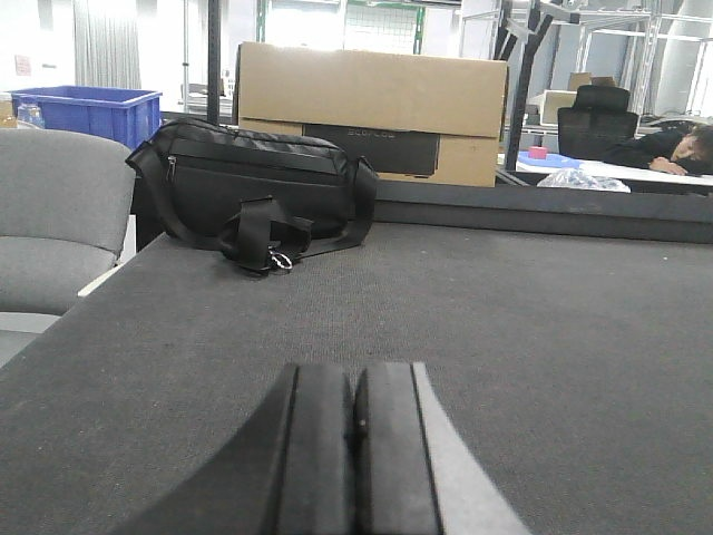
1. farther from camera: the surface at (x=412, y=252) or the blue plastic bin?
blue plastic bin
2. What's the distance to the grey padded chair from the camera position, in cm?
117.2
3. the camera and the surface at (x=479, y=389) more than 80 cm apart?
No.
